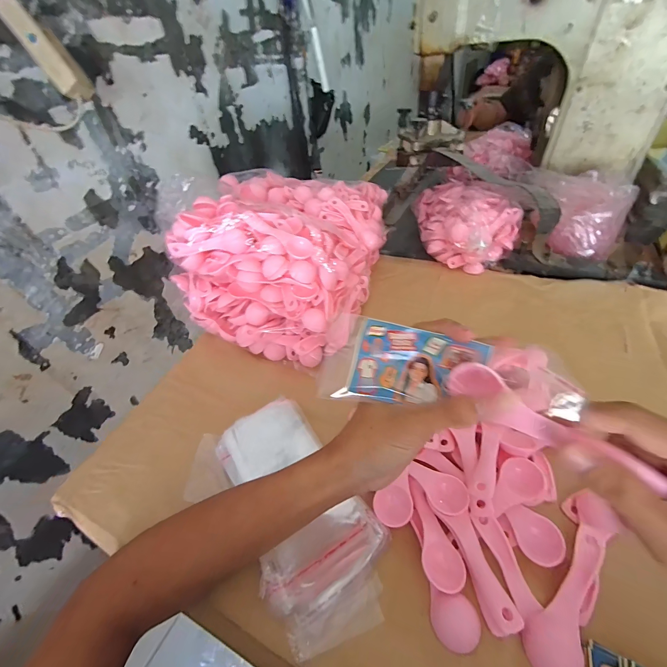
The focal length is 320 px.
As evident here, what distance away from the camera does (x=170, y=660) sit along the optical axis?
0.90 metres

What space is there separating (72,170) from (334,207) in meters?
0.65

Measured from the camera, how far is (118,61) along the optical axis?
0.77 meters

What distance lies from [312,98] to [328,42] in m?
0.27

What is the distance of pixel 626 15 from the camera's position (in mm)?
529

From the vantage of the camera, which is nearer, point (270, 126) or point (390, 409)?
point (390, 409)

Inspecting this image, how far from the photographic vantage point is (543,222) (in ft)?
1.88

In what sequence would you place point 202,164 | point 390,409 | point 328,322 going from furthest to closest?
point 202,164
point 328,322
point 390,409

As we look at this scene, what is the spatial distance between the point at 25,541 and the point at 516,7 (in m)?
1.63

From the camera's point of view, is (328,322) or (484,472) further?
(328,322)

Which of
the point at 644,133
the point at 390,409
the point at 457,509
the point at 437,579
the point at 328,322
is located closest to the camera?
the point at 390,409

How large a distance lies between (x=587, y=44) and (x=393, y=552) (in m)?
0.87

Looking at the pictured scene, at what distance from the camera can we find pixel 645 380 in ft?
1.28

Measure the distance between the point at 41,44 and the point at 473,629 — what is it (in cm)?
105.5

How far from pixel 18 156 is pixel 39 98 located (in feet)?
0.43

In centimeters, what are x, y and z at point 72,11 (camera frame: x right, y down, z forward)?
(-56.5, -69.6, 68.7)

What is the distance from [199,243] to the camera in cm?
43.7

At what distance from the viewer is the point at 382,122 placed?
2164 mm

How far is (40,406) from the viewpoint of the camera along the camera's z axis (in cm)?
77.5

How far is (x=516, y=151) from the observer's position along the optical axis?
89.9 centimetres

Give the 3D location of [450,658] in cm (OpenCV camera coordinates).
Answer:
(9.0, 25.1, 24.5)

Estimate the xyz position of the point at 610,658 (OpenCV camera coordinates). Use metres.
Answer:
(0.197, 0.231, 0.225)

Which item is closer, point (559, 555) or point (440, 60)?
point (559, 555)
